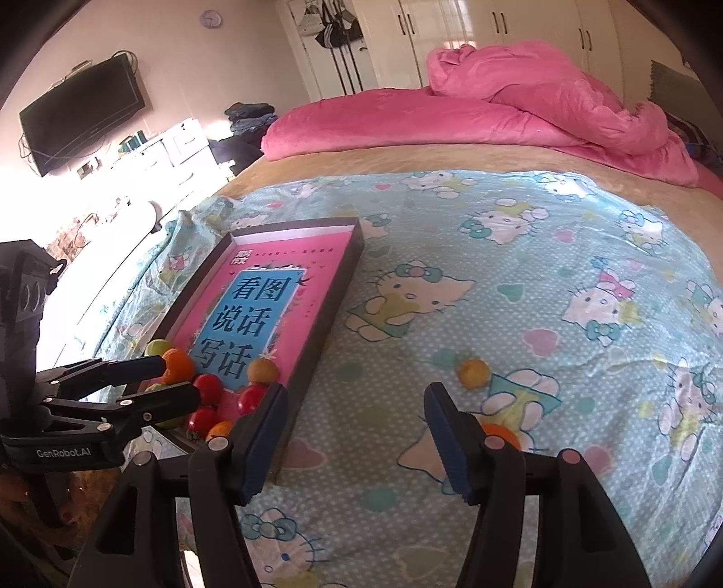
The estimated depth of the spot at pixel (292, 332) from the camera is 11 in.
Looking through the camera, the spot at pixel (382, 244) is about 13 in away.
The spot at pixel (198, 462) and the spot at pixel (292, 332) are 8 in apart.
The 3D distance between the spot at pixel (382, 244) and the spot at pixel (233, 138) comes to 71 in.
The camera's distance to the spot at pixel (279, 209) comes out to 18 in.
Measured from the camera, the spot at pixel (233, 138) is 57 in away.
